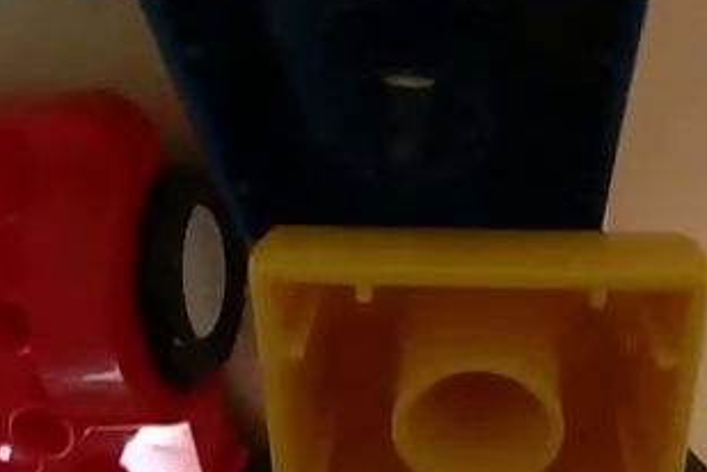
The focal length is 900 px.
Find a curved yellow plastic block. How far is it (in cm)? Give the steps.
Location: (481, 390)
Edges: (275, 465), (682, 465)
Apparent size = 682 - 275 = 407 px
Actual size ≈ 3.0 cm
Distance = focal length * actual size / apparent size = 900 * 3.0 / 407 = 6.6 cm
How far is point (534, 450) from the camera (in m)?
0.07
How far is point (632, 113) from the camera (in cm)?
11.7
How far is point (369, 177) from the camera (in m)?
0.07
